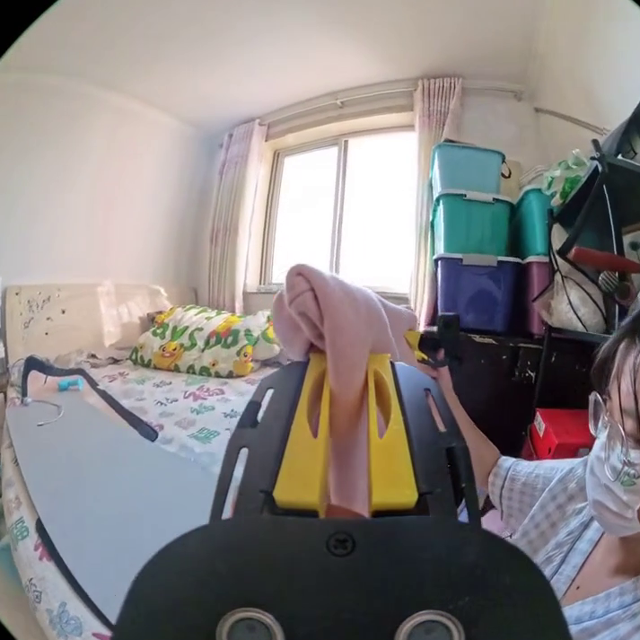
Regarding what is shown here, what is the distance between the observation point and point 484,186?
1116mm

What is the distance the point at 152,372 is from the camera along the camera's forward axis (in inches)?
63.66

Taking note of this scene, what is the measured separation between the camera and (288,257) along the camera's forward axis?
276.3 centimetres

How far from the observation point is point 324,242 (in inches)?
100.25

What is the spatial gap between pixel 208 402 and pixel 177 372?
68.7cm

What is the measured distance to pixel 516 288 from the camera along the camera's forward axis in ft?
3.429

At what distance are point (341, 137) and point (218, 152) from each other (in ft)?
5.869

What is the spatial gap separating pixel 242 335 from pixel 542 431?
1.795m

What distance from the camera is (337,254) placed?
8.074 feet

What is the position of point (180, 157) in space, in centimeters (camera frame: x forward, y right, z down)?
(257.9, -178.1, -205.9)

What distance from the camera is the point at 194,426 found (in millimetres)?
920

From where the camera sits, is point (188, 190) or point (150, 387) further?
point (188, 190)

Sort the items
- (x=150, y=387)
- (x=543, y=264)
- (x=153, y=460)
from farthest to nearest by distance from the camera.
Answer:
(x=150, y=387) → (x=543, y=264) → (x=153, y=460)

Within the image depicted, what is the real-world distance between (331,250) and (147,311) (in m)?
2.100

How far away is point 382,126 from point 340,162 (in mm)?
614

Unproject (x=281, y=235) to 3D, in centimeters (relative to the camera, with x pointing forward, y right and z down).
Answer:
(280.8, -45.0, -96.4)

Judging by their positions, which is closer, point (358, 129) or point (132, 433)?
point (132, 433)

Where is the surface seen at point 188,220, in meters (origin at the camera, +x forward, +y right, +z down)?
(2.882, -1.676, -1.281)

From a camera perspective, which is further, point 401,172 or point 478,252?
point 401,172

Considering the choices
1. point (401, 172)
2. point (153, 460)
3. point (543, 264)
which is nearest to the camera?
point (153, 460)

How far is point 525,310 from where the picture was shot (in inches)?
40.89

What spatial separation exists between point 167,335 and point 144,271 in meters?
1.202

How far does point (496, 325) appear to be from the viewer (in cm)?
108.5
